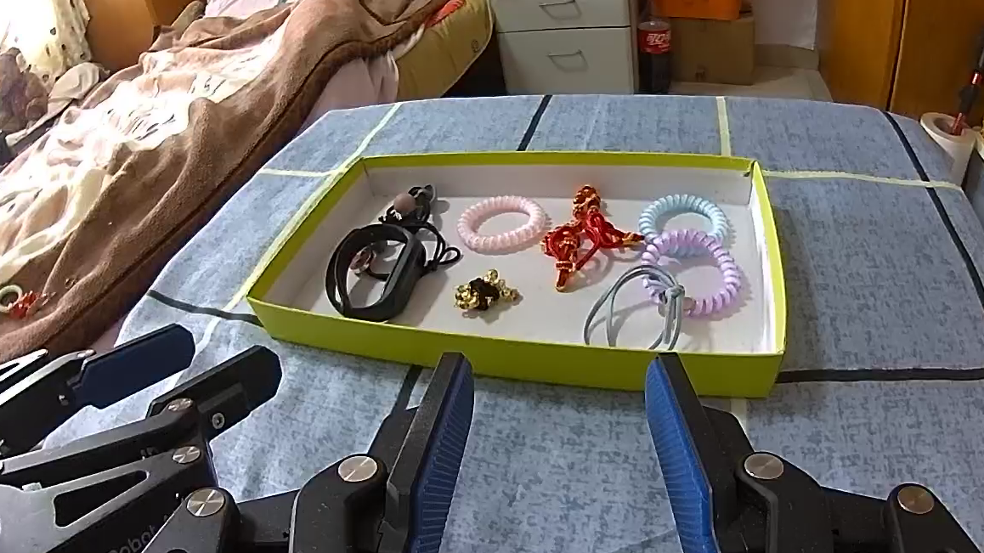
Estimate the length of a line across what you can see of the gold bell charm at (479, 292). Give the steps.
True size: about 2.9 cm
Endpoints: (454, 300), (506, 284)
Size in the image = sqrt((506 - 454)^2 + (300 - 284)^2) = 54 px
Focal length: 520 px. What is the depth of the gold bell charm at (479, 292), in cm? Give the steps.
Depth = focal length * true size / size in the image = 520 * 2.9 / 54 = 27.9 cm
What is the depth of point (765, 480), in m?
0.073
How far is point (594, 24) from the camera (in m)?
1.344
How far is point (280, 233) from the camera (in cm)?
35.7
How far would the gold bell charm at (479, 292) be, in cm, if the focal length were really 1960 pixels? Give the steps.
Depth = focal length * true size / size in the image = 1960 * 2.9 / 54 = 105.3 cm
